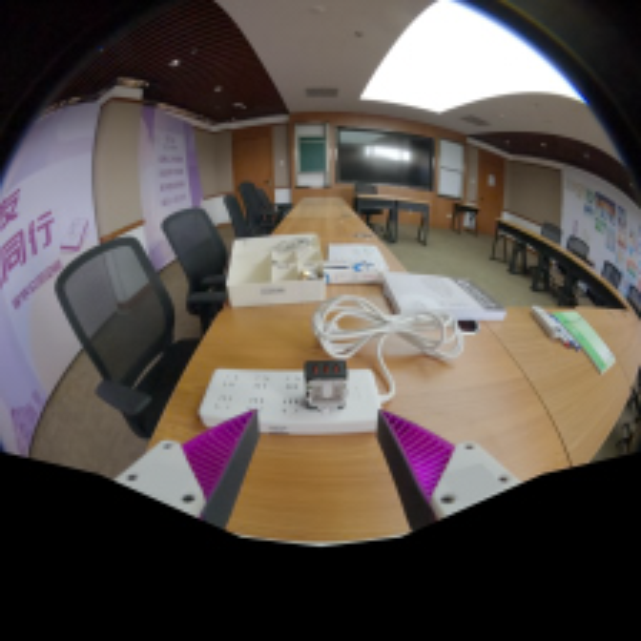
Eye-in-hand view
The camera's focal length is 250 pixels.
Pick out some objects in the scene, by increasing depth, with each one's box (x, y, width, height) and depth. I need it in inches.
white power strip: [200, 369, 181, 66], 11.5 in
coiled white cable: [312, 295, 152, 108], 17.0 in
white open box: [226, 235, 100, 71], 23.7 in
white flat box: [323, 243, 66, 40], 27.2 in
black mesh office chair: [163, 209, 66, 123], 47.1 in
black mesh office chair: [223, 195, 32, 43], 69.3 in
black mesh office chair: [238, 180, 40, 55], 95.3 in
black mesh office chair: [355, 183, 31, 49], 163.5 in
large black display screen: [338, 129, 97, 63], 178.0 in

